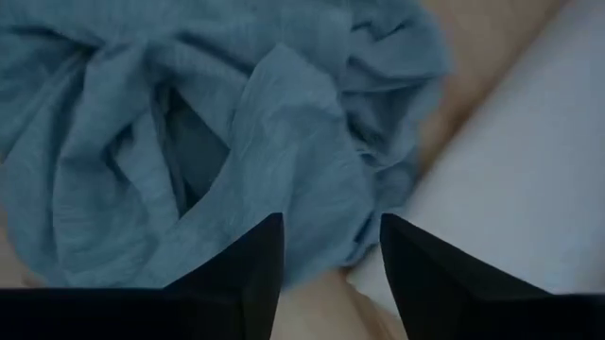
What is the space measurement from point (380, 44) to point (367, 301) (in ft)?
0.552

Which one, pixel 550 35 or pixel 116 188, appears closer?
pixel 116 188

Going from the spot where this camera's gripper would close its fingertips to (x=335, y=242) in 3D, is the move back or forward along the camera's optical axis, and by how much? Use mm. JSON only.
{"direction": "forward", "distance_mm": 72}

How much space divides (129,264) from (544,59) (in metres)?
0.288

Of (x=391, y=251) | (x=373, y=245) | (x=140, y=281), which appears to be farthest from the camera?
(x=373, y=245)

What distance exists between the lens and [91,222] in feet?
0.541

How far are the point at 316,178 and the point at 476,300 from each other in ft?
0.412

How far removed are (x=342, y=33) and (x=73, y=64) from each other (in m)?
0.156

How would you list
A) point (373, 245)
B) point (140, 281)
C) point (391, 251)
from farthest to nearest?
point (373, 245) → point (140, 281) → point (391, 251)

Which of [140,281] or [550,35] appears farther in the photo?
[550,35]

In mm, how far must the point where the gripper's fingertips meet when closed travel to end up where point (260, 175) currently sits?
63

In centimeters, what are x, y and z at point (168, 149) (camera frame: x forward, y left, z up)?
(17.6, 7.8, 1.3)

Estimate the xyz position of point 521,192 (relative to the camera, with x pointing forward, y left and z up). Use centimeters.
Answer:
(18.8, -13.5, -1.3)

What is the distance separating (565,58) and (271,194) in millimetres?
211

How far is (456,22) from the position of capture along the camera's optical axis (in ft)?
0.759

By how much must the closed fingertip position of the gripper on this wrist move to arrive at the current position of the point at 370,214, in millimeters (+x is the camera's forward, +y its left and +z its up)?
(82, -31, -9)

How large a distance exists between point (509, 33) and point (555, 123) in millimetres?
88

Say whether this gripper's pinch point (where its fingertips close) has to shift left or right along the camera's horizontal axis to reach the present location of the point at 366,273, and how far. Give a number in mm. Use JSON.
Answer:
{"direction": "right", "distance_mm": 27}

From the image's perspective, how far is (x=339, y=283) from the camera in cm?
20.3

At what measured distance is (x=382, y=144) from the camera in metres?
0.203

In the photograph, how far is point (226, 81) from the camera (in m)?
0.168

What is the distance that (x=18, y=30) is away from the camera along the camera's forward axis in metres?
0.168

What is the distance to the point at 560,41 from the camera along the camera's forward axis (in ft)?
0.675

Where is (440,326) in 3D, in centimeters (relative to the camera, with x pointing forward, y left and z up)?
(6.7, -3.0, -3.4)

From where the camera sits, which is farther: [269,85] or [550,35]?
[550,35]

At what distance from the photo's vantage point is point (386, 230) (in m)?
0.098

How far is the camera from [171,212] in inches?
6.45
